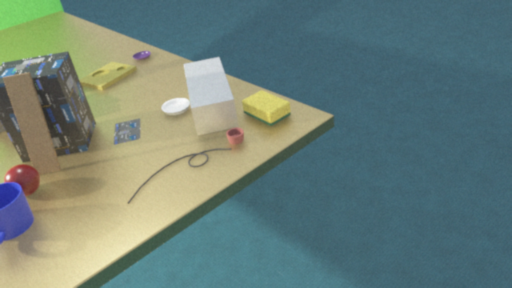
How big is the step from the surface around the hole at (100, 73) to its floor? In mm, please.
8
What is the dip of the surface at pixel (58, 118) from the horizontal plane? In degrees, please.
90
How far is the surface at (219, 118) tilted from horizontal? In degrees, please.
90
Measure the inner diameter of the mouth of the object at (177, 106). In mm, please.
55
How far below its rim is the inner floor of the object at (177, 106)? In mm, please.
7
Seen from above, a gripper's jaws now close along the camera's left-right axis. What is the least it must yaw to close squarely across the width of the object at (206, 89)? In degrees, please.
7
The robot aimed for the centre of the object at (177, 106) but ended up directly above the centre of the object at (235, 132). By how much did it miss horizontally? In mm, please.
205
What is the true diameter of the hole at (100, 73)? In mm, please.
45
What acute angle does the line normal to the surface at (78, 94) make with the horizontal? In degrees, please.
0
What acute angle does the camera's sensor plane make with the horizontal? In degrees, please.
56
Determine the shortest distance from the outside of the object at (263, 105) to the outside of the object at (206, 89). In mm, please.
19
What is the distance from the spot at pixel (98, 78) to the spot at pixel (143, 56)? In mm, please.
161
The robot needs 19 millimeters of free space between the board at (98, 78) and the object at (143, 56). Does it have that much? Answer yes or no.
Yes.
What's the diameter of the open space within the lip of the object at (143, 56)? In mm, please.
49
